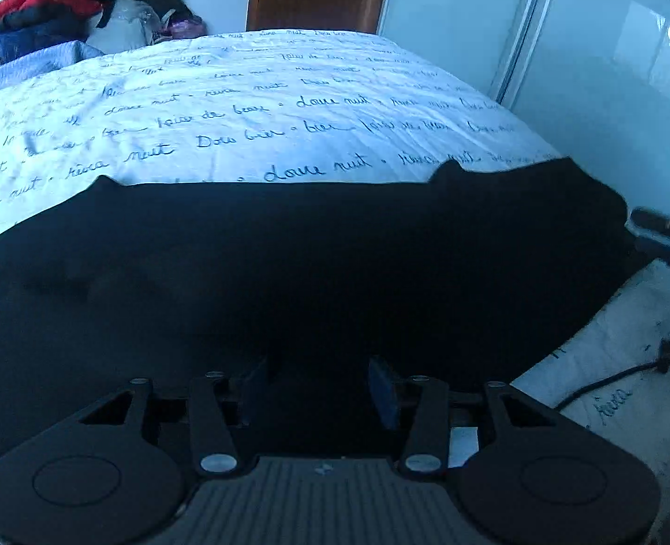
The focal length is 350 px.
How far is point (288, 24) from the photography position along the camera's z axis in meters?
1.896

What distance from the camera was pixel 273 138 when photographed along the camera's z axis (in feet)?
0.972

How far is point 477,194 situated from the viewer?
0.276 m

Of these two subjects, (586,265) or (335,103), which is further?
(335,103)

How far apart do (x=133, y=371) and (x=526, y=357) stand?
0.697ft

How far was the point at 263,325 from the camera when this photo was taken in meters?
0.170

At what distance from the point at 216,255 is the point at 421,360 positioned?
0.126m

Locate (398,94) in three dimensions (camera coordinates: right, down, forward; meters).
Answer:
(0.085, -0.236, 0.420)

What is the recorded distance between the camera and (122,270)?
17.6cm

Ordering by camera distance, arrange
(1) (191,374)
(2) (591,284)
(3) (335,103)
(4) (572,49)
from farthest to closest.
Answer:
1. (4) (572,49)
2. (3) (335,103)
3. (2) (591,284)
4. (1) (191,374)

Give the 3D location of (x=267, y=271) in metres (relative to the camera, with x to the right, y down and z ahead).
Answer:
(-0.037, 0.000, 0.192)

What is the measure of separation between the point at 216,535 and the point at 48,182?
318 millimetres

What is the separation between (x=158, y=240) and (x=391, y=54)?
0.594 meters

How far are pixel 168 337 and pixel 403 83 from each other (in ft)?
1.552

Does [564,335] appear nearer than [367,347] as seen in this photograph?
No

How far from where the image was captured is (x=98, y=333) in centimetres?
14.9

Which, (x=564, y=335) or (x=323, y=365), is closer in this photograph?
(x=323, y=365)

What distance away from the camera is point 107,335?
0.489 ft

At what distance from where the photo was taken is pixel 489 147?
1.183ft

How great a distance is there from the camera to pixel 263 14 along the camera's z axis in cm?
179.0

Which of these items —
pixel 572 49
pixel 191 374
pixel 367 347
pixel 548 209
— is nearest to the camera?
pixel 191 374

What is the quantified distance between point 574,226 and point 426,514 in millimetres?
320

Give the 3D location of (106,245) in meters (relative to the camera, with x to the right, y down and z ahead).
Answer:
(-0.142, -0.018, 0.185)
